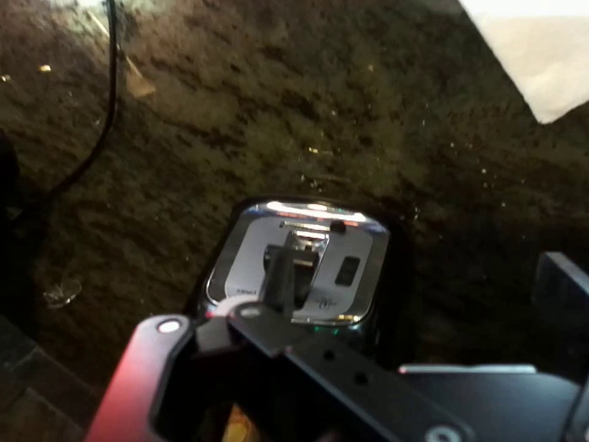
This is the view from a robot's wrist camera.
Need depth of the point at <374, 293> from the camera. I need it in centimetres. That's 31.5 cm.
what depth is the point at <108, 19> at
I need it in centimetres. Estimated at 40.3 cm.
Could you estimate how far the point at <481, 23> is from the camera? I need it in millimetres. About 332 mm.
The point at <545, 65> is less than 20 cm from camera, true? no
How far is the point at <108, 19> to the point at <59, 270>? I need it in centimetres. The distance is about 30.6 cm.
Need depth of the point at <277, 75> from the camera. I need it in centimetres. 39.0 cm.
